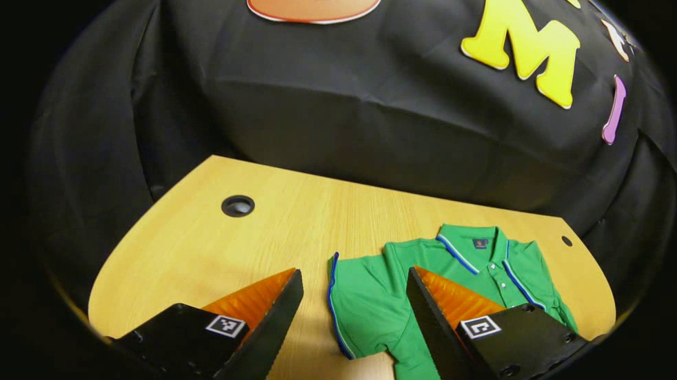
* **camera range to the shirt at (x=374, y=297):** 22.7 centimeters
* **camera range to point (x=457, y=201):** 47.0 centimeters
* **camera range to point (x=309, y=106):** 36.1 centimeters
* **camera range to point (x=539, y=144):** 34.4 centimeters
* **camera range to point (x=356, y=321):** 19.3 centimeters
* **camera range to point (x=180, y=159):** 42.3 centimeters
